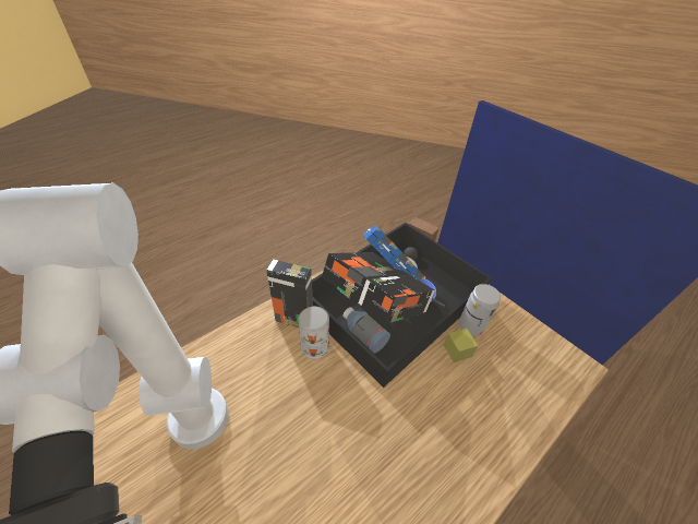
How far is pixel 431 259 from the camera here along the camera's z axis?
3.493 feet

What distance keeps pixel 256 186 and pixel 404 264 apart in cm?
192.9

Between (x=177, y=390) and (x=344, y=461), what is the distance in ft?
1.106

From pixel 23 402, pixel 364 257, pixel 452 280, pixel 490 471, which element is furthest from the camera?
pixel 452 280

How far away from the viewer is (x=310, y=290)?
2.663 ft

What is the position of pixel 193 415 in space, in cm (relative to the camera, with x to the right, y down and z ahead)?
(-27.9, 27.5, 64.0)

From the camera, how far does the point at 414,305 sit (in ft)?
2.602

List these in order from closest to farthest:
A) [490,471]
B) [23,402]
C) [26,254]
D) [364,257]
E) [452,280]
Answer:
[26,254] → [23,402] → [490,471] → [364,257] → [452,280]

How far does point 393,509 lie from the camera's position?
631 millimetres

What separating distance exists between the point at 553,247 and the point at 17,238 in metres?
1.201

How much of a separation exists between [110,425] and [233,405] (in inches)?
9.34

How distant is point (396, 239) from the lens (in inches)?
43.01

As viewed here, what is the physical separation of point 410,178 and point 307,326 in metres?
2.182

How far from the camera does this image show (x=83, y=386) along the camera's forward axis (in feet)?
1.221

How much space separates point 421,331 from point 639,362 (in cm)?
143.6

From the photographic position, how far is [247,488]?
25.36 inches

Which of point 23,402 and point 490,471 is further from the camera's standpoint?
point 490,471

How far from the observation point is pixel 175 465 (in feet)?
2.182

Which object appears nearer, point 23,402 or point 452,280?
point 23,402

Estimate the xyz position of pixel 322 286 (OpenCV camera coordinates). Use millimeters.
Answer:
(-71, 65, 946)

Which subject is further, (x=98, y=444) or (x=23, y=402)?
(x=98, y=444)

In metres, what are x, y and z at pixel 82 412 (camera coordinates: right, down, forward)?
(-0.279, 0.157, 0.374)

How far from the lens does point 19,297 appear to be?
178.2 cm
